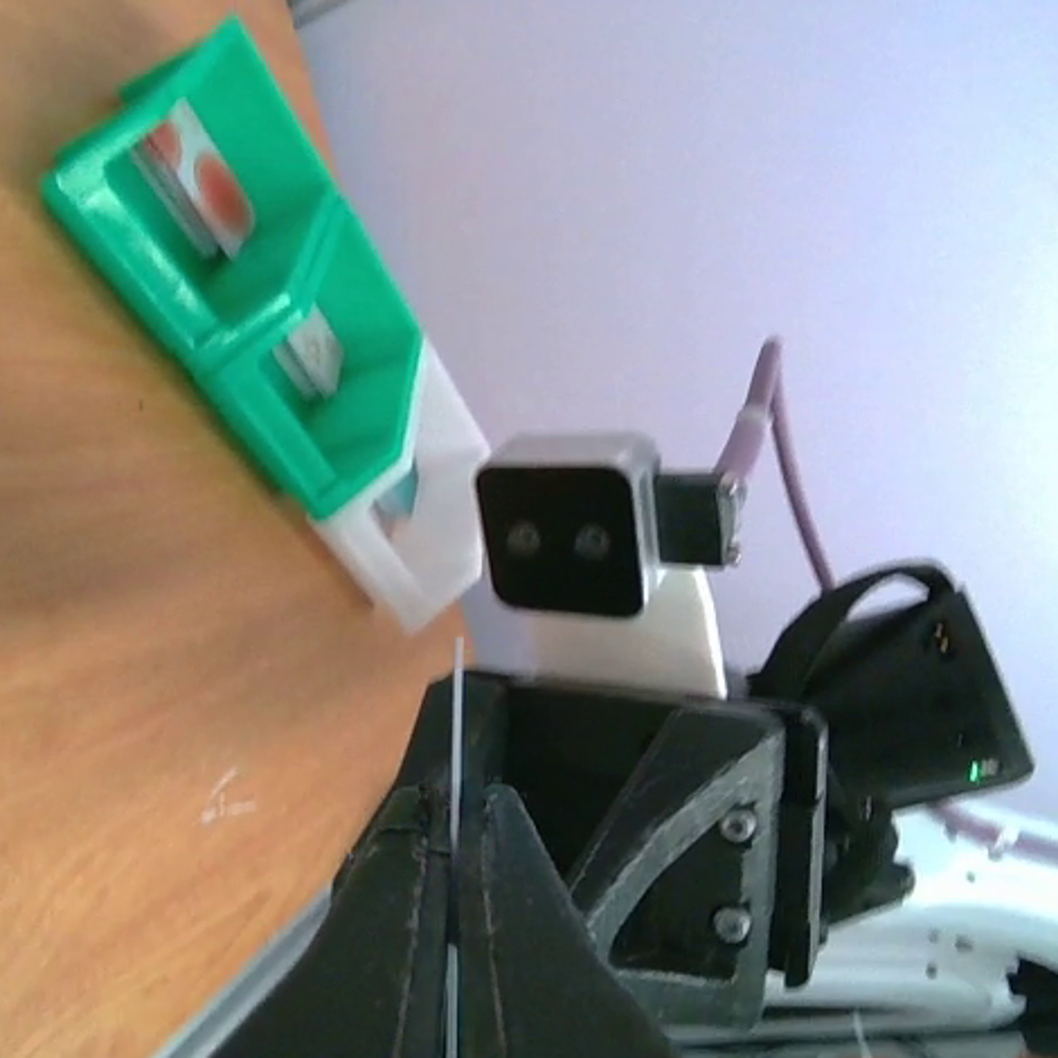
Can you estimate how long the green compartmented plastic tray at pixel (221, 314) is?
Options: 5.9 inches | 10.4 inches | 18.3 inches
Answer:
10.4 inches
